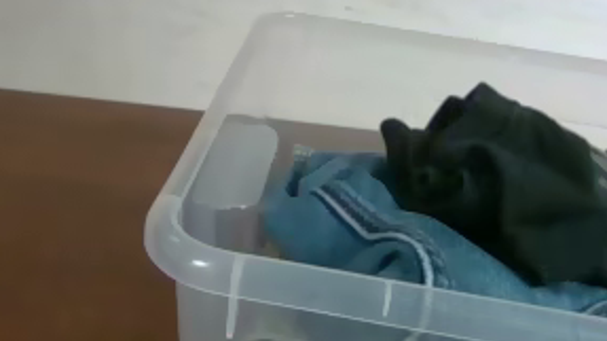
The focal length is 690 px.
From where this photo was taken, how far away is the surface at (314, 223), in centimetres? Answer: 27.7
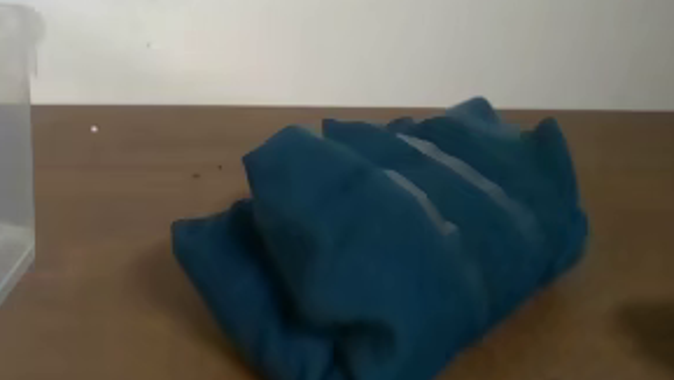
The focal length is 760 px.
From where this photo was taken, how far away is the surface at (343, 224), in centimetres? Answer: 30.1
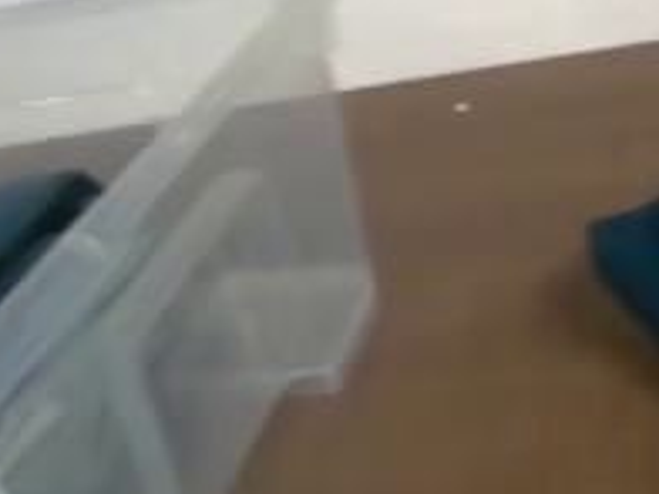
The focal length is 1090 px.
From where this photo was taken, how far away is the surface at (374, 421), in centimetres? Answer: 38.5
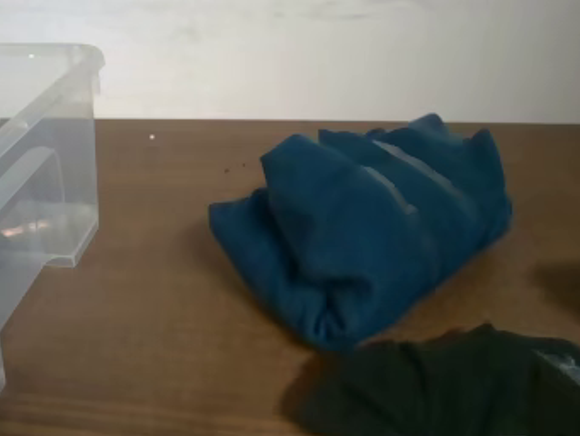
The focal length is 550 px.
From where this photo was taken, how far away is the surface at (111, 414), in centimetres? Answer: 28.2
